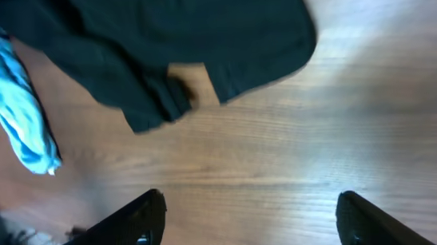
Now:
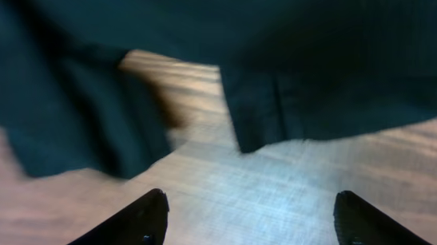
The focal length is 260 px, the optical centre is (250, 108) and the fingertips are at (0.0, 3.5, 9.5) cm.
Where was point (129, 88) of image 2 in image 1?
[169, 83]
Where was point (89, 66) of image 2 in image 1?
[153, 77]
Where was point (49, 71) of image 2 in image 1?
[137, 81]
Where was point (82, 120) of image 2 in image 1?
[152, 100]
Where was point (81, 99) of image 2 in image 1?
[151, 91]
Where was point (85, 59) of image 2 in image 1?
[151, 75]
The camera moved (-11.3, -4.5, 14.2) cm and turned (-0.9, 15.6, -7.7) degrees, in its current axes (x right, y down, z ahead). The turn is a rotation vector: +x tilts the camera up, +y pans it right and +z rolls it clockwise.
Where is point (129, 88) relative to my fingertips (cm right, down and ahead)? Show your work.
In image 1: (169, 83)
Lens distortion: small
With the camera's turn undone = (169, 83) rotated by (0.9, -15.6, 7.7) degrees = (87, 58)
Parallax in x = 87 − 129 = -42 px
Pixels from centre = 87 − 250 = -163 px
Depth = (focal length × move right − pixels from centre × move ahead) ÷ parallax = (260 × (-11.3) − (-163) × 14.2) ÷ (-42) = (-2938 − (-2314.6)) ÷ (-42) = -623.4 ÷ (-42) = 14.8 cm
Right of the camera = (x − centre x) × depth ÷ focal length = (129 − 250) × 14.8 ÷ 260 = -6.9 cm
Down from the camera = (y − centre y) × depth ÷ focal length = (88 − 108) × 14.8 ÷ 260 = -1.1 cm
Offset = (right, down, depth) − fingertips = (-6.9, -1.1, 14.8) − (0.0, 3.5, 9.5) = (-6.9, -4.6, 5.3) cm
Between the fingers? no
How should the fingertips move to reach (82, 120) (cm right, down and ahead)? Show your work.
In image 1: (152, 100)
Lens distortion: small
With the camera's turn undone = (152, 100) rotated by (0.9, -15.6, 7.7) degrees = (62, 74)
Parallax in y = 74 − 120 = -46 px
Pixels from centre = 74 − 108 = -34 px
Depth = (focal length × move down − pixels from centre × move ahead) ÷ parallax = (260 × (-4.5) − (-34) × 14.2) ÷ (-46) = (-1170 − (-482.8)) ÷ (-46) = -687.2 ÷ (-46) = 14.9 cm
Right of the camera = (x − centre x) × depth ÷ focal length = (82 − 250) × 14.9 ÷ 260 = -9.6 cm
Down from the camera = (y − centre y) × depth ÷ focal length = (120 − 108) × 14.9 ÷ 260 = 0.7 cm
Offset = (right, down, depth) − fingertips = (-9.6, 0.7, 14.9) − (0.0, 3.5, 9.5) = (-9.6, -2.8, 5.4) cm
Between the fingers? no
